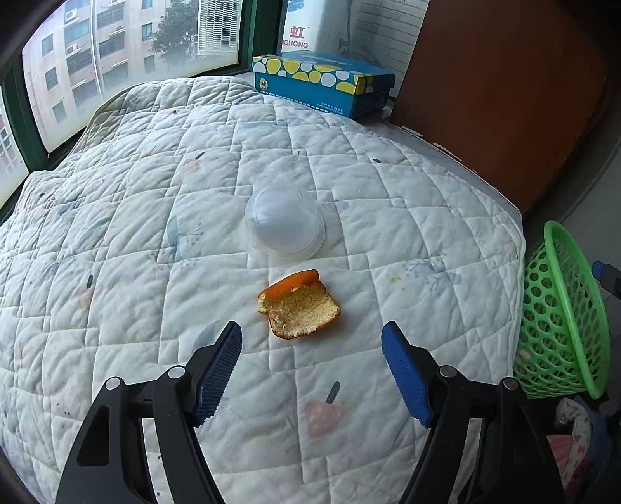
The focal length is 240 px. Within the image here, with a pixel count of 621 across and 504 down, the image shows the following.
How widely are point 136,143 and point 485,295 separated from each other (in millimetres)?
479

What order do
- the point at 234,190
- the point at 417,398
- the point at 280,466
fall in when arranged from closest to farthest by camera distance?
the point at 417,398 → the point at 280,466 → the point at 234,190

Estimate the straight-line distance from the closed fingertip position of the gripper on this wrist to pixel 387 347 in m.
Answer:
0.045

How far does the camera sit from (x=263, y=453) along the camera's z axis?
0.351 feet

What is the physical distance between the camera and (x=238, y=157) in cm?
23.9

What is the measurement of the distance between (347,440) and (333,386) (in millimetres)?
38

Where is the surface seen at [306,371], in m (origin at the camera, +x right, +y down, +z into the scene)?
(-0.002, 0.067, 0.139)

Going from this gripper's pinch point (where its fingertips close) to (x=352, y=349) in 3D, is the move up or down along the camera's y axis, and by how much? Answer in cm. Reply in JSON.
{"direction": "down", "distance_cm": 2.2}

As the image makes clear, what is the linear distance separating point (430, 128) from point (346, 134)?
0.540 ft

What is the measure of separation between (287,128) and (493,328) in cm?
33.4

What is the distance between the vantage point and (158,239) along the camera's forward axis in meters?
0.174

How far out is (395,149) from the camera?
290 millimetres

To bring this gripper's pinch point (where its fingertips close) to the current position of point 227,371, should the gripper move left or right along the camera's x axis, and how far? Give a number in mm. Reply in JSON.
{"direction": "left", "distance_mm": 35}

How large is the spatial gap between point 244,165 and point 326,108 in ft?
0.669

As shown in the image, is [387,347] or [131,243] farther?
[131,243]

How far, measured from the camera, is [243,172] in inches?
8.93

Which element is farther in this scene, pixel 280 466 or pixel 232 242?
pixel 232 242

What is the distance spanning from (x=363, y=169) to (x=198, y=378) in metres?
0.256

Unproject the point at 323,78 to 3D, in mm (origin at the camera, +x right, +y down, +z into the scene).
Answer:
(20, -283, 283)

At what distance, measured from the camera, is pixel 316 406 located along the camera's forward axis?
0.127 m

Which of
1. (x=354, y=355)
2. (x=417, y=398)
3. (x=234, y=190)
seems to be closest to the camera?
(x=417, y=398)

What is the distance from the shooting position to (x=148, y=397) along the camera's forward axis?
0.196ft

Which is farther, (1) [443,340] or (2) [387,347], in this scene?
(1) [443,340]

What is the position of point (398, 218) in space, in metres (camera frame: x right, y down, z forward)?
(0.086, -0.044, 0.218)

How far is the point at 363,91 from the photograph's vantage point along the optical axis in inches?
11.18

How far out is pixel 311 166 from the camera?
24.4 centimetres

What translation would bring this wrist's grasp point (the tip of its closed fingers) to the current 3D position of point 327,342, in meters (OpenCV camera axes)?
(0.012, 0.016, 0.019)
